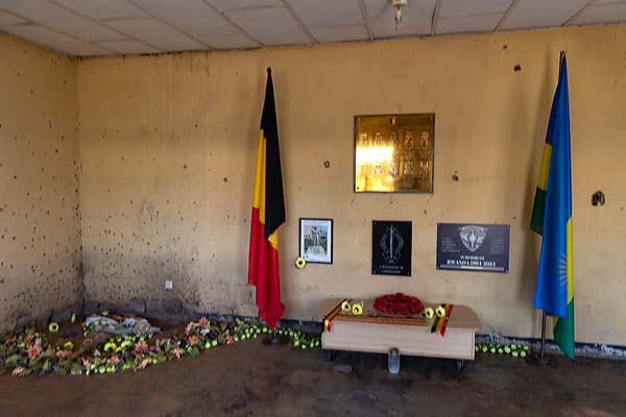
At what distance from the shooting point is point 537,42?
3.15m

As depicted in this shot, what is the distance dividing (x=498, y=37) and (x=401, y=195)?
4.78 feet

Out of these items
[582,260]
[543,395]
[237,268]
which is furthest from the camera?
[237,268]

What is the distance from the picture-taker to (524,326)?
3.32 meters

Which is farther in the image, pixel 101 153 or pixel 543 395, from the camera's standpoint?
pixel 101 153

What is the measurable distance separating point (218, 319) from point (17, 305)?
1690 mm

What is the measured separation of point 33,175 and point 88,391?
6.53 ft

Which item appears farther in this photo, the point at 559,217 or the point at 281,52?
the point at 281,52

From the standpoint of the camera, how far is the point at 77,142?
4055 millimetres

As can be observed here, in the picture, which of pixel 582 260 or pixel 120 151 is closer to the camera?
pixel 582 260

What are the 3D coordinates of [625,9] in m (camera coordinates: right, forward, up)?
(2.15, 2.79, 1.37)

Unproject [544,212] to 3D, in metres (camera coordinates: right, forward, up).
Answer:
(1.73, 3.03, -0.03)

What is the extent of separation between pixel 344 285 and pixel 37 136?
9.98 ft

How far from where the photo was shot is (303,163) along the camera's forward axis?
363cm

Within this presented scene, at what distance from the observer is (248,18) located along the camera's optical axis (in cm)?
296

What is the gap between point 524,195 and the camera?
3.26 metres

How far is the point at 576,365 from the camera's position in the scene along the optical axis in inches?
121

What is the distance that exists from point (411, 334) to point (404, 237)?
84 cm

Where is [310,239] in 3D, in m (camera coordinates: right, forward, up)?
(-0.02, 3.65, -0.28)

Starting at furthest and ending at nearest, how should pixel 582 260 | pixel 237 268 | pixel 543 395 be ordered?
pixel 237 268, pixel 582 260, pixel 543 395

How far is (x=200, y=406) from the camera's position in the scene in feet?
8.43

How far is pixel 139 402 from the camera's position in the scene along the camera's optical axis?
261 centimetres

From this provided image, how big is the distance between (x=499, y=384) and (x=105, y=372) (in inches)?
111
